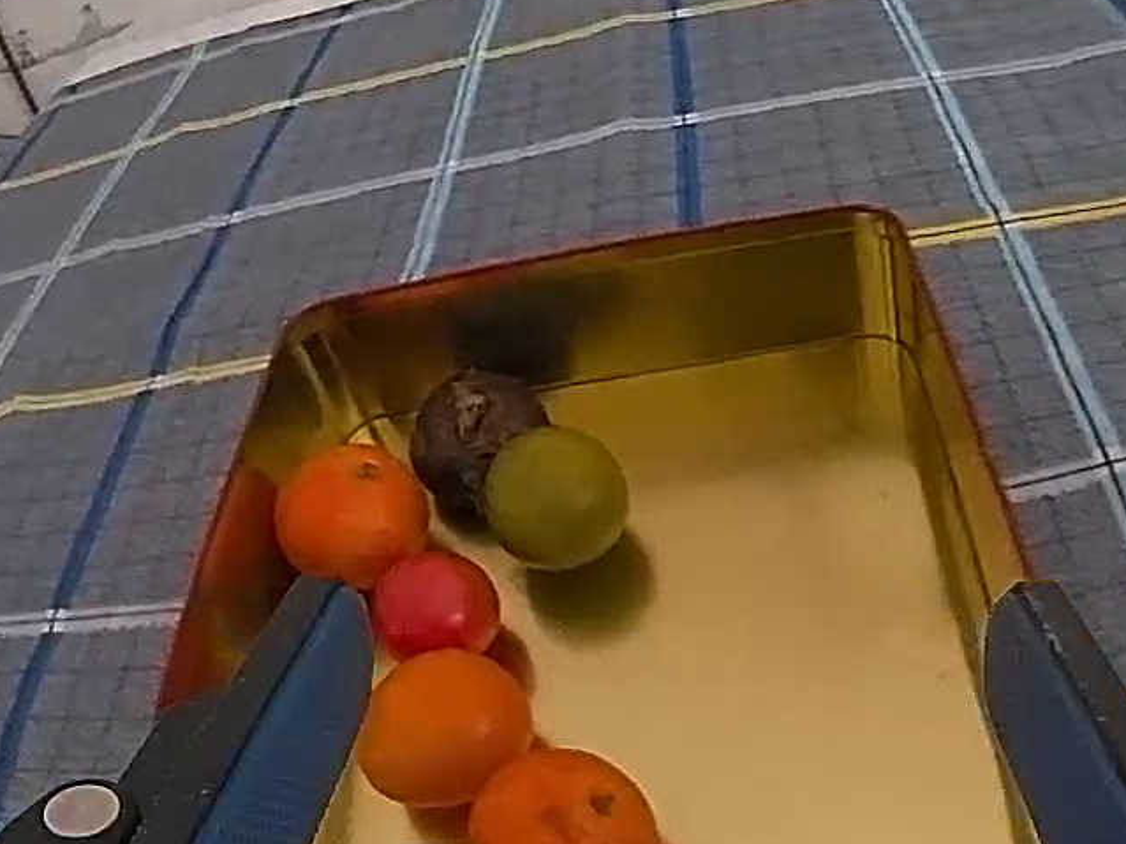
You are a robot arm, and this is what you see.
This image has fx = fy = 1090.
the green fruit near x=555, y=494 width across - 34 mm
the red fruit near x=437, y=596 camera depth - 238 mm
